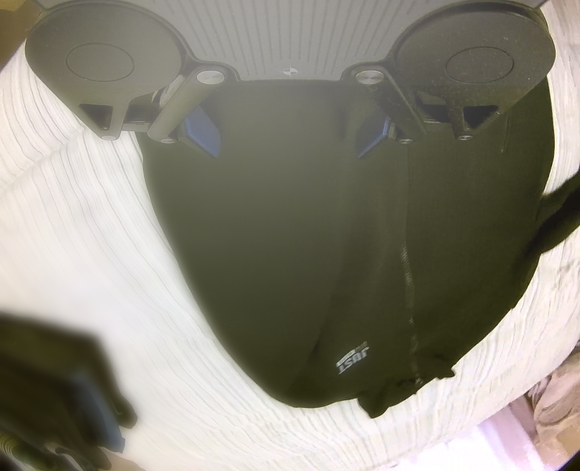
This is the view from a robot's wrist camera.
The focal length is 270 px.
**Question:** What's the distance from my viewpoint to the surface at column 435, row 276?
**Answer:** roughly 26.4 centimeters

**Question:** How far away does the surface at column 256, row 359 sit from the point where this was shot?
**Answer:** roughly 26.3 centimeters

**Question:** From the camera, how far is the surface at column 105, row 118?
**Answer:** roughly 7.6 centimeters

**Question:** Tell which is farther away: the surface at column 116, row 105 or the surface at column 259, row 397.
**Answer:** the surface at column 259, row 397

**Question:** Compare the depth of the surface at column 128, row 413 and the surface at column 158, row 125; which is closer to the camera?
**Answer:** the surface at column 158, row 125

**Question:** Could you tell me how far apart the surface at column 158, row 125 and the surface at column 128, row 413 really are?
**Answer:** roughly 52.6 centimeters

